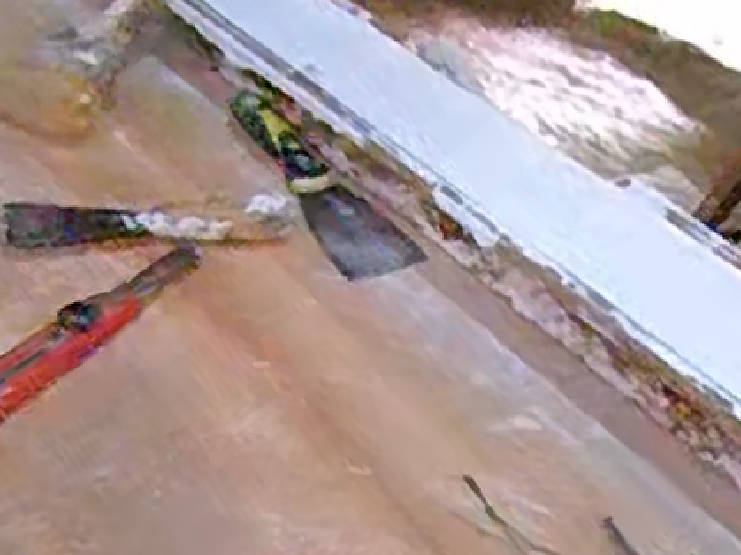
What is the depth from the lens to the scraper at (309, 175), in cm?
73.5
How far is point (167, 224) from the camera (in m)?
0.674
